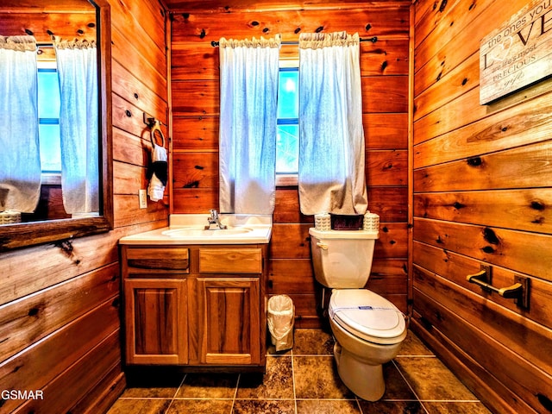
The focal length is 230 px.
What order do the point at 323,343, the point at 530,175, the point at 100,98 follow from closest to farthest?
the point at 530,175, the point at 100,98, the point at 323,343

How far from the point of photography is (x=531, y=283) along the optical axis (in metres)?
0.92

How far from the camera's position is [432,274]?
1523 millimetres

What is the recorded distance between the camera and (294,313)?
1704 mm

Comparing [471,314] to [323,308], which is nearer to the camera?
[471,314]

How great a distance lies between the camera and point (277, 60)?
1667 millimetres

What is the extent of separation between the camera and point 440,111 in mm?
1464

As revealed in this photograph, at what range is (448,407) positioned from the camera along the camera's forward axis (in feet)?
3.69

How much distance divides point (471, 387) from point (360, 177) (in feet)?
4.31

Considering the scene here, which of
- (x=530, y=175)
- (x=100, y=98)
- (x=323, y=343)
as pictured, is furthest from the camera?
(x=323, y=343)

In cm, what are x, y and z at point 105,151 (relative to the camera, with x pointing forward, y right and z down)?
(112, -83, -27)

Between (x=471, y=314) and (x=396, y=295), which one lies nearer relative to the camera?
(x=471, y=314)

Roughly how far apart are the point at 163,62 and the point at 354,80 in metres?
1.41

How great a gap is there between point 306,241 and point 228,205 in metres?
0.65

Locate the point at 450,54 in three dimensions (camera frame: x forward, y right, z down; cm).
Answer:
(137, 104, -90)

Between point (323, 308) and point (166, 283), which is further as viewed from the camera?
point (323, 308)

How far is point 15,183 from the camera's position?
0.75 metres

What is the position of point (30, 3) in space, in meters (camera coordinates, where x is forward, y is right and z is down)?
(0.80, -0.85, -0.71)

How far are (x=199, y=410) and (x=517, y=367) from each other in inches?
56.4

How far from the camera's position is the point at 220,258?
1188 millimetres

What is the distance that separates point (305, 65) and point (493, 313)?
5.99 ft

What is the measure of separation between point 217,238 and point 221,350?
0.59m

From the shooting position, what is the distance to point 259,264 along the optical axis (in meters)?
1.19
